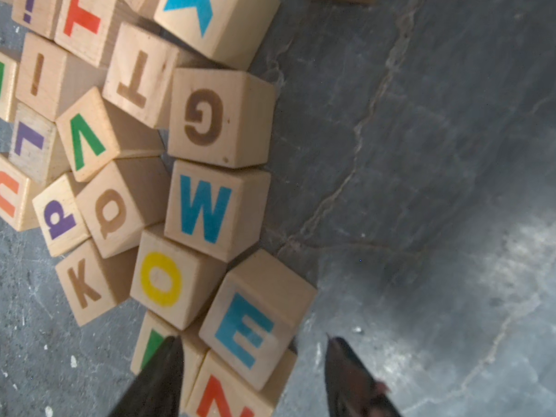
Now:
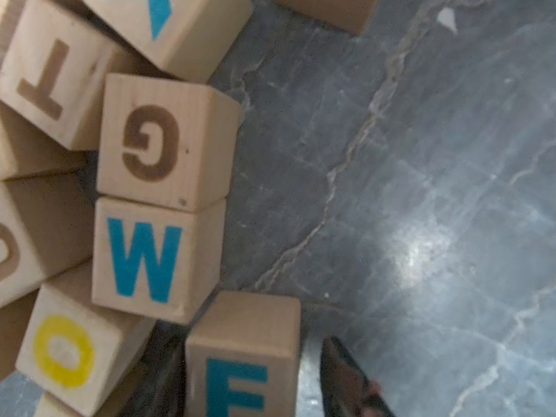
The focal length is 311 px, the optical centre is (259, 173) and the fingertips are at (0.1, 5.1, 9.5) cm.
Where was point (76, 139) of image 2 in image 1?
[157, 120]
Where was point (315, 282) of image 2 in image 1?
[352, 224]
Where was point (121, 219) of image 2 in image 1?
[189, 176]
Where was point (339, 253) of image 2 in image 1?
[371, 196]
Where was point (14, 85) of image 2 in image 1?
[115, 88]
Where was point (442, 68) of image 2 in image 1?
[450, 17]
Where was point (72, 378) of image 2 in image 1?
[168, 299]
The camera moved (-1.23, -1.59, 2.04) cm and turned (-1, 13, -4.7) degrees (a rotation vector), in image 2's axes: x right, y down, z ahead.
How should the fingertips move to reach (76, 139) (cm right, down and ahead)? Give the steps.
In image 1: (157, 120)
Lens distortion: small
Without the rotation = (157, 120) rotated by (1, -13, 4.7) degrees = (76, 96)
Shift in y = 96 − 139 = -43 px
Pixels from centre = 96 − 173 = -77 px
Depth = (focal length × move down − pixels from centre × move ahead) / shift = (311 × (-1.59) − (-77) × 2.04) / (-43) = (-494.49 − (-157.08)) / (-43) = -337.41 / (-43) = 7.8 cm
Right of the camera = (x − centre x) × depth / focal length = (76 − 259) × 7.8 / 311 = -4.6 cm
Down from the camera = (y − centre y) × depth / focal length = (139 − 173) × 7.8 / 311 = -0.9 cm
From the fingertips = (right, down, depth) − fingertips = (-4.6, -0.9, 7.8) − (0.1, 5.1, 9.5) = (-4.7, -6.0, -1.7) cm
Between the fingers? no
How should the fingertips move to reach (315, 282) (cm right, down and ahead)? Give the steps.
In image 1: (352, 224)
Lens distortion: small
Without the rotation = (352, 224) rotated by (1, -13, 4.7) degrees = (275, 221)
Shift in y = 221 − 282 = -61 px
Pixels from centre = 221 − 173 = 48 px
Depth = (focal length × move down − pixels from centre × move ahead) / shift = (311 × (-1.59) − 48 × 2.04) / (-61) = (-494.49 − 97.92) / (-61) = -592.41 / (-61) = 9.7 cm
Right of the camera ≈ 1.8 cm
Down from the camera ≈ 3.2 cm
From the fingertips = (right, down, depth) − fingertips = (1.8, 3.2, 9.7) − (0.1, 5.1, 9.5) = (1.7, -1.9, 0.2) cm
Between the fingers? maybe
